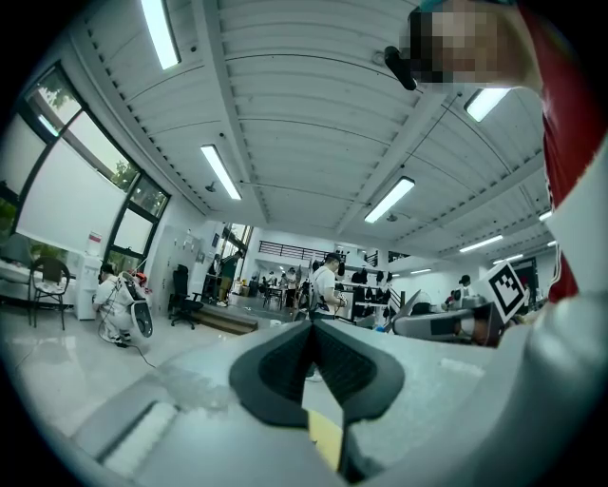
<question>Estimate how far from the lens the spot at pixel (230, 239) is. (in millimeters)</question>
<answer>Somewhere near 4581 mm.</answer>
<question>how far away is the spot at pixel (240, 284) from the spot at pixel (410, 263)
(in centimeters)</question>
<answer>That's roughly 627.2 cm.</answer>
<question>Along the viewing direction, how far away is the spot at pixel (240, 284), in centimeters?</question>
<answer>456.9 cm or so.</answer>
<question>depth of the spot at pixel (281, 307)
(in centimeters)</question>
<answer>Close to 451.7 cm.</answer>
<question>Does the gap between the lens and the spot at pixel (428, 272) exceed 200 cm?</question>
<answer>yes</answer>
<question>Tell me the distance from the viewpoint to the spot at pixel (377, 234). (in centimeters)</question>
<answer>362.2 cm.</answer>
